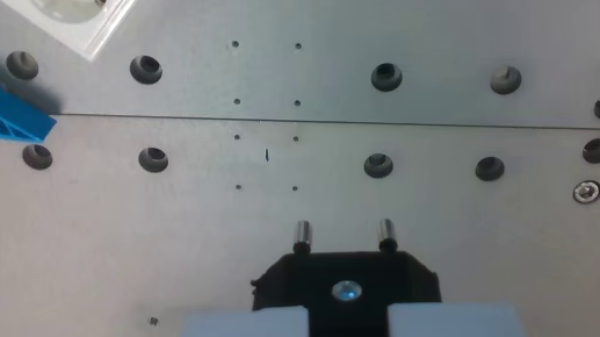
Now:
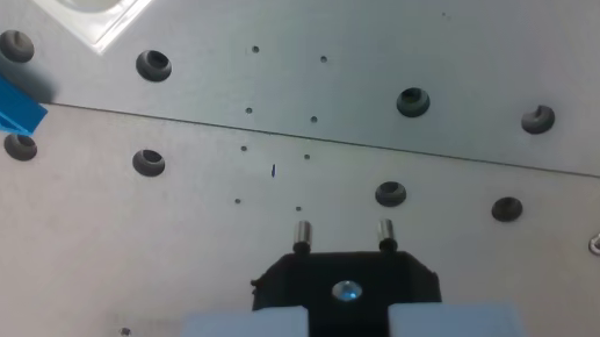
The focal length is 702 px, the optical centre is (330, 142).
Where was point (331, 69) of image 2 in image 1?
[306, 54]
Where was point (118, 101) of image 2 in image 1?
[119, 105]
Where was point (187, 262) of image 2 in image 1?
[200, 249]
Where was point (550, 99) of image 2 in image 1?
[514, 59]
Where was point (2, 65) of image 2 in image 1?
[12, 84]
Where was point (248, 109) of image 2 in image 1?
[236, 100]
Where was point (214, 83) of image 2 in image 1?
[202, 79]
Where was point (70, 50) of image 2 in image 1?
[69, 63]
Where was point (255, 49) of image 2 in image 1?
[235, 43]
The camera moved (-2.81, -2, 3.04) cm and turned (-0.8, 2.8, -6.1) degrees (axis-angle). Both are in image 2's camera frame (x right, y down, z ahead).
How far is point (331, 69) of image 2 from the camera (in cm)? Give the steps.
In image 1: (306, 54)
Lens distortion: small
Corrected for the turn = (306, 54) rotated by (0.8, -2.8, 6.1) degrees = (282, 40)
Disparity in x = 282 - 331 = -49 px
Pixels from centre = 282 - 330 = -48 px
Depth = (focal length * move right - pixels from centre * move ahead) / disparity = (702 * (-2.81) - (-48) * 3.04) / (-49) = (-1972.62 - (-145.92)) / (-49) = -1826.7 / (-49) = 37.3 cm
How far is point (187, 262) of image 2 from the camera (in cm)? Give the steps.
In image 1: (200, 249)
Lens distortion: small
Corrected for the turn = (200, 249) rotated by (0.8, -2.8, 6.1) degrees = (154, 224)
Disparity in y = 224 - 262 = -38 px
Pixels from centre = 224 - 142 = 82 px
Depth = (focal length * move down - pixels from centre * move ahead) / disparity = (702 * (-2) - 82 * 3.04) / (-38) = (-1404 - 249.28) / (-38) = -1653.28 / (-38) = 43.5 cm
